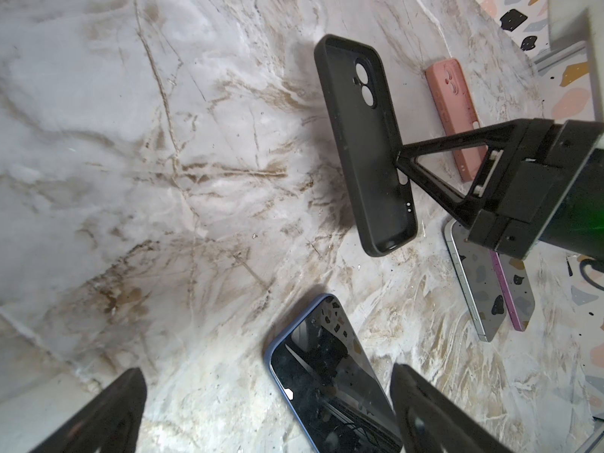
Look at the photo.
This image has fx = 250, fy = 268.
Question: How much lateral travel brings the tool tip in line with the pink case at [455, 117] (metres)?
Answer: Compared with the fingertips, the pink case at [455, 117] sits off to the side by 0.251 m right.

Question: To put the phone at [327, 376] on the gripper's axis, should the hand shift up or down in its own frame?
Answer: In the gripper frame, the vertical direction toward the phone at [327, 376] is down.

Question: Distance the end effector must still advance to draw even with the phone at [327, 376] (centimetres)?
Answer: In the gripper's forward direction, the gap from the tips to the phone at [327, 376] measures 6.0 cm.

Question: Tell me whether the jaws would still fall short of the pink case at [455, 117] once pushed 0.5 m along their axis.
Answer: No

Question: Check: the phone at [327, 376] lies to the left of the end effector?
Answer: No

